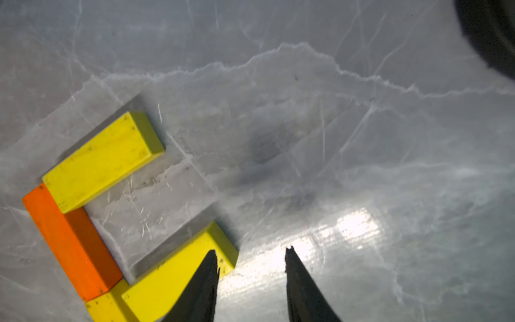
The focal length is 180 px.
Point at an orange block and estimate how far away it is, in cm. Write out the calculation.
Pixel: (68, 231)
Endpoints: (40, 184), (105, 292)
Apparent size = √((105 - 40)² + (292 - 184)²) = 126 px
Real size ≈ 8.9 cm
Depth = focal length · real size / apparent size = 180 · 8.9 / 126 = 12.7 cm
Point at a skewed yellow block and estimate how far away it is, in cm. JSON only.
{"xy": [126, 145], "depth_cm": 11.4}
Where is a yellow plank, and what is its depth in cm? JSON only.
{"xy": [108, 309], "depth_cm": 13.9}
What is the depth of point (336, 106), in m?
0.10
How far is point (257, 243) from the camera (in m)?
0.13
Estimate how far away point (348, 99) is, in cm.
10.3
